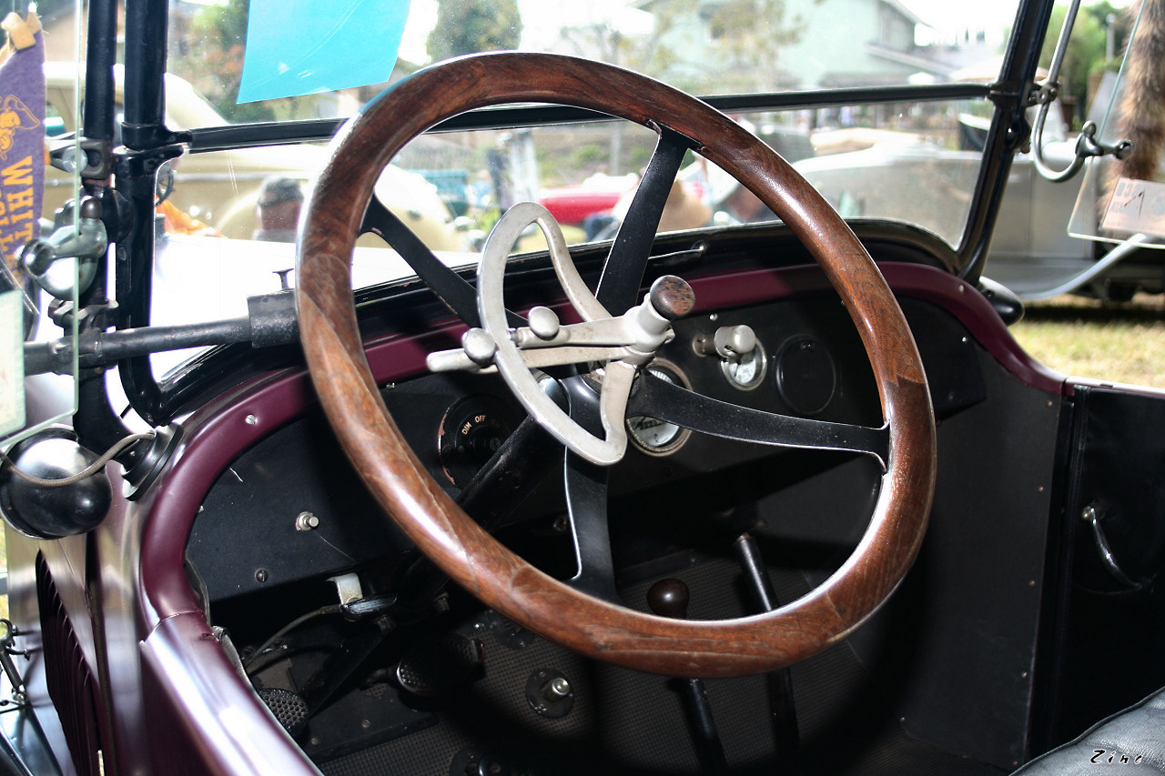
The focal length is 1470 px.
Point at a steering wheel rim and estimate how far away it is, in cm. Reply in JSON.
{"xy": [464, 532], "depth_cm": 83.2}
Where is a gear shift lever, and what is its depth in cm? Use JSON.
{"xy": [694, 689], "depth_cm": 139.4}
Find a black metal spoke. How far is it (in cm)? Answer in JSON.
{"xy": [750, 421], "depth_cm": 98.2}
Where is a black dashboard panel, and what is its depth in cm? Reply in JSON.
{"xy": [473, 416], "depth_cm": 116.3}
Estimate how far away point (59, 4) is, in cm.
89.8
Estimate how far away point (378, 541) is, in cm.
114.4
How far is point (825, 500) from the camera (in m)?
1.603
